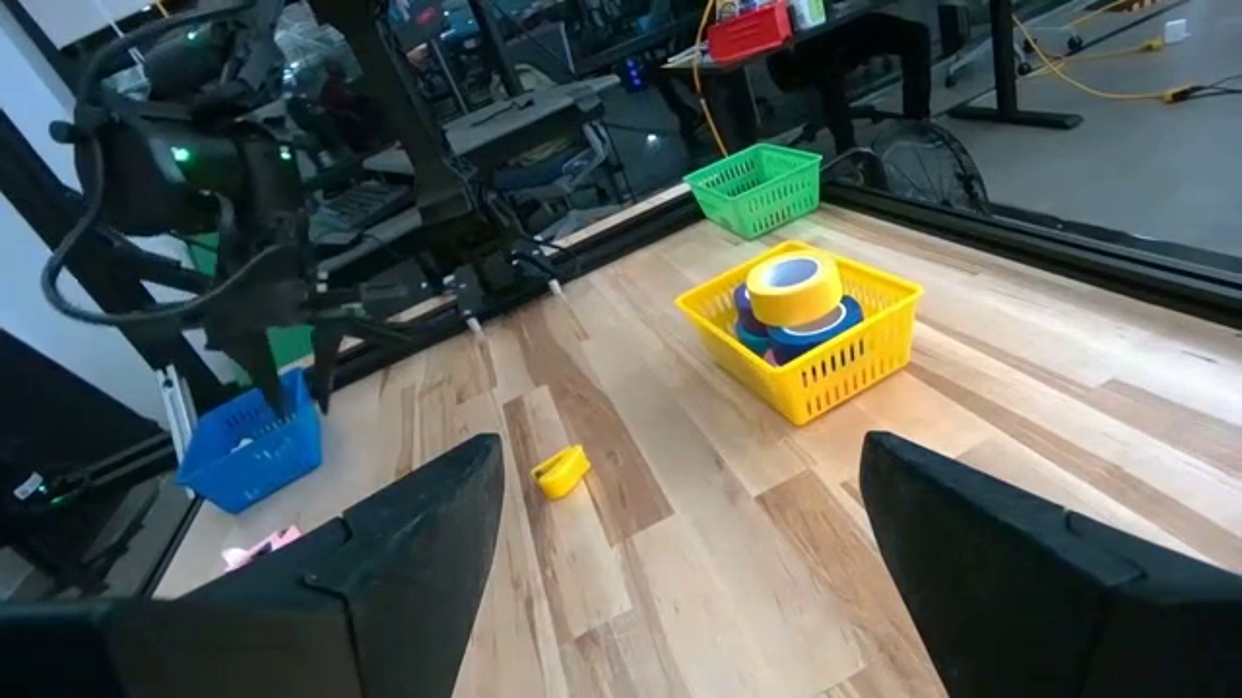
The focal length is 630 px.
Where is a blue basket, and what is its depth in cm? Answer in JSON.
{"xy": [229, 474], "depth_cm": 56.6}
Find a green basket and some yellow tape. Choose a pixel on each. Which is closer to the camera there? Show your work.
Green basket: pixel (757, 190), depth ≈ 66.3 cm
Yellow tape: pixel (790, 280), depth ≈ 43.0 cm
Depths: 43.0 < 66.3
Closer: yellow tape
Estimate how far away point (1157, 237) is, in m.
1.86
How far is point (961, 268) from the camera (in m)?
0.49
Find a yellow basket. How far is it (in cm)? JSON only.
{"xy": [804, 386], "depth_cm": 38.2}
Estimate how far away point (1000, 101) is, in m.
2.95
